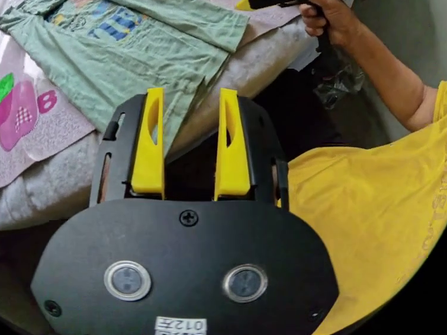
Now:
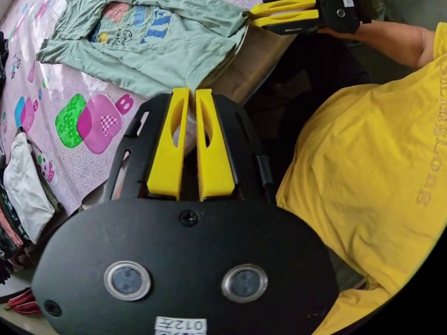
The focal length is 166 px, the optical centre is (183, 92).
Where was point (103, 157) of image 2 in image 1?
[9, 157]
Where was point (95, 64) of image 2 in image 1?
[36, 44]
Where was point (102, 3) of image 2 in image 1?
out of view
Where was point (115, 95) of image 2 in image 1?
[41, 87]
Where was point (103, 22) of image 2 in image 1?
[65, 4]
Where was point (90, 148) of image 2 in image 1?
[1, 140]
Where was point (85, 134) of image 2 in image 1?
[1, 122]
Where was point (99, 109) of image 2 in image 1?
[21, 98]
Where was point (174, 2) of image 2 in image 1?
[145, 4]
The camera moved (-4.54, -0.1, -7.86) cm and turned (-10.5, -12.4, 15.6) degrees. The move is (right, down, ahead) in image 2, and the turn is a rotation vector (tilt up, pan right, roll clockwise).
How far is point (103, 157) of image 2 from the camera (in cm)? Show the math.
Match in image 1: (9, 157)
Lens distortion: too large to triangulate
Depth ≈ 35.2 cm
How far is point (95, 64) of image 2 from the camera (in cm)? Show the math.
Match in image 1: (36, 44)
Lens distortion: too large to triangulate
Depth ≈ 40.0 cm
